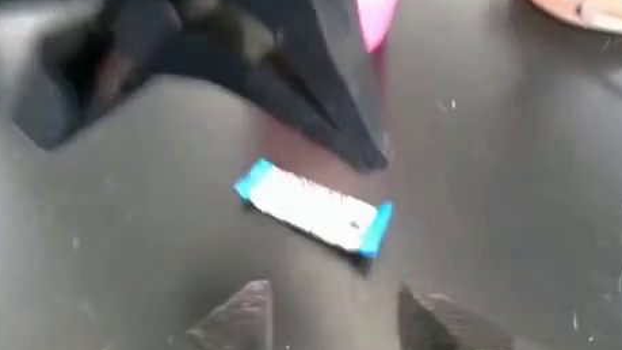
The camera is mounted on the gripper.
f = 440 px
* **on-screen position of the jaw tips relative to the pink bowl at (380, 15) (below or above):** below
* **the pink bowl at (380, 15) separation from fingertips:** 11.4 inches
